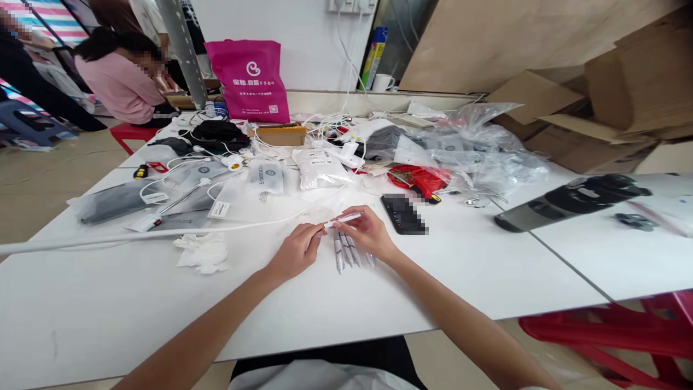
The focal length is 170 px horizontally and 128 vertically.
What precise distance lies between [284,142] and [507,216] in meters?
0.830

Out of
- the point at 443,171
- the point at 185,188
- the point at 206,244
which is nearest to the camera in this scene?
the point at 206,244

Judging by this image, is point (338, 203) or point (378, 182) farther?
point (378, 182)

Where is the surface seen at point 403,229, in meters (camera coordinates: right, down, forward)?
(0.151, 0.126, 0.495)

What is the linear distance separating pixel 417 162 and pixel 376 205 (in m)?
0.249

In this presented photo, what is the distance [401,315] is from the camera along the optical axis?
12.42 inches

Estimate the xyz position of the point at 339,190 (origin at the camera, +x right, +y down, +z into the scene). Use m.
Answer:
(-0.025, -0.020, 0.539)

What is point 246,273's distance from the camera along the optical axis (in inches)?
12.64

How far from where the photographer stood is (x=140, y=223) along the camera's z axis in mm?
301

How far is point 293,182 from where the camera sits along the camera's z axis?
52.8 cm

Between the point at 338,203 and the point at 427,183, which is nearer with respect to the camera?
the point at 338,203

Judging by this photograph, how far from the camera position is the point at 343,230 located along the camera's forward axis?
1.142 feet

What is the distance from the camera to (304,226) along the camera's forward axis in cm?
34.9

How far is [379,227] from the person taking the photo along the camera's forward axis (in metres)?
0.340

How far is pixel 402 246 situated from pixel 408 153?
0.394 metres

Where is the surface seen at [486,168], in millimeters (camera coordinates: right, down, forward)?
(434, -109, 629)

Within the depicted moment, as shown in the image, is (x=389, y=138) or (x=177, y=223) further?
(x=389, y=138)

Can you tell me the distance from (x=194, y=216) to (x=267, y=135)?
477 mm

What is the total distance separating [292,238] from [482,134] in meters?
0.825

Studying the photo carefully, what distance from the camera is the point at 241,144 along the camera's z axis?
1.937 feet

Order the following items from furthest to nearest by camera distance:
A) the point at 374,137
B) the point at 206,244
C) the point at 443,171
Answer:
the point at 374,137
the point at 443,171
the point at 206,244

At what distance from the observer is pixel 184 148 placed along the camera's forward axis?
52.2 cm

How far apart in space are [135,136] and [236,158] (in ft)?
5.006
